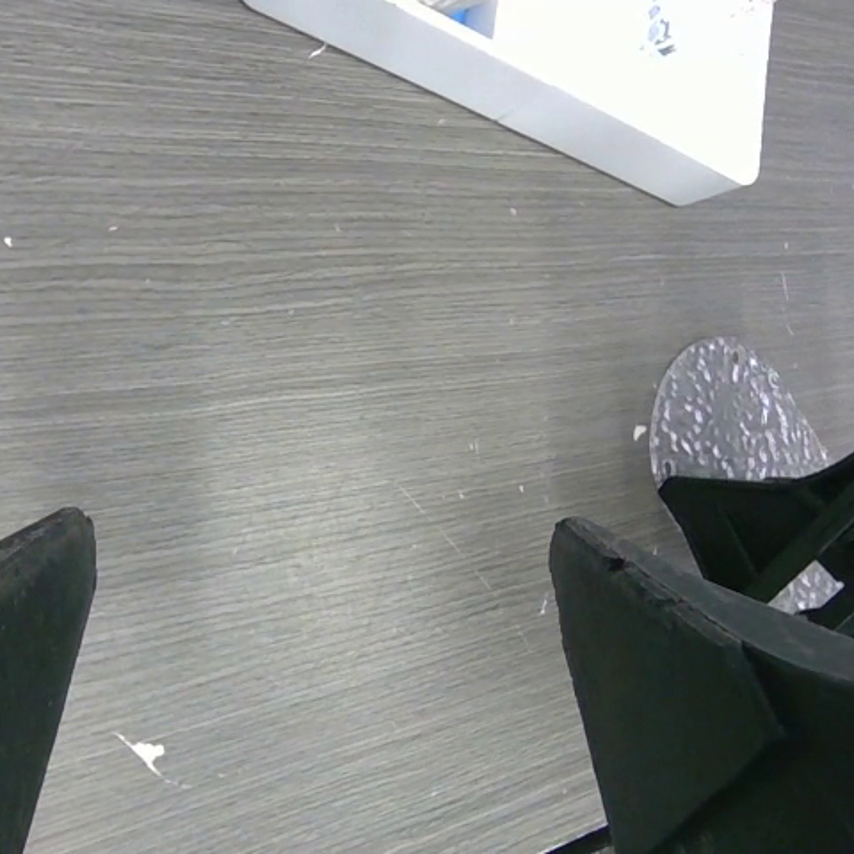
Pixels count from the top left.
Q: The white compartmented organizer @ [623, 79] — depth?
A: About 15.6 inches
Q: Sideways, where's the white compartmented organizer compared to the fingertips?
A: Right: 6.0 inches
